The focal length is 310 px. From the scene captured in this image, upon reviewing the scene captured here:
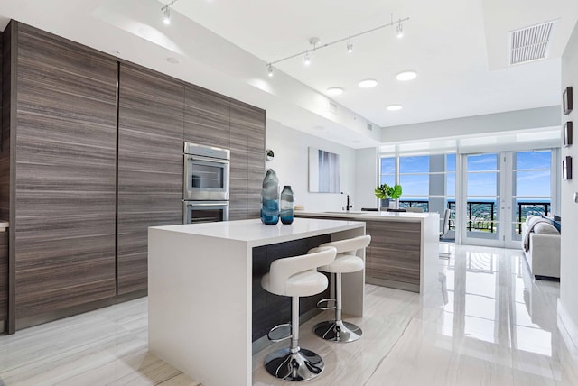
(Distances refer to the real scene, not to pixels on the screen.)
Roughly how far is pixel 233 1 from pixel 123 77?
4.24 feet

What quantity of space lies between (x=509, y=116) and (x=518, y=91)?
1321 mm

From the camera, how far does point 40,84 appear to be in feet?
8.12

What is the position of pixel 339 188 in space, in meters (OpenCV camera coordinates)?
(1.26, -0.10, 7.74)

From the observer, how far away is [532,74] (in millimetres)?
4305

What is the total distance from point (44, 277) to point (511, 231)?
26.9 ft

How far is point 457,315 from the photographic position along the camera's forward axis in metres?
2.87

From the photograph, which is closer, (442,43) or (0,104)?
(0,104)

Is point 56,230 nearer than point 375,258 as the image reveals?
Yes

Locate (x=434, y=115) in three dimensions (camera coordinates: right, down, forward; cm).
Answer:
(309, -164, 652)

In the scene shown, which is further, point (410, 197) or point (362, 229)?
point (410, 197)

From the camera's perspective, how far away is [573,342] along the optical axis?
2316 mm

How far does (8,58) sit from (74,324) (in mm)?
2223

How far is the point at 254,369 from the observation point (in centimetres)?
195

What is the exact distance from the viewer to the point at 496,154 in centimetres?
703

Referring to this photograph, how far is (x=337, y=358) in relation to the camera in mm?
2078

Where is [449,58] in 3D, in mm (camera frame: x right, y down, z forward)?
(1987, -1674, 3811)

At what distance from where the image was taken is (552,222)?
476cm

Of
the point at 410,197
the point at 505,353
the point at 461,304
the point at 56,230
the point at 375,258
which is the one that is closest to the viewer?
the point at 505,353

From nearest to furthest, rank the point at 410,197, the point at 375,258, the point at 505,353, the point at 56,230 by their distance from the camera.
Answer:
the point at 505,353 < the point at 56,230 < the point at 375,258 < the point at 410,197

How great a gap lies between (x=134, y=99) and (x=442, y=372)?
3456mm

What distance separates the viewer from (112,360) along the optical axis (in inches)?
80.2

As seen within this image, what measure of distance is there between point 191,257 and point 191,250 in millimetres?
43
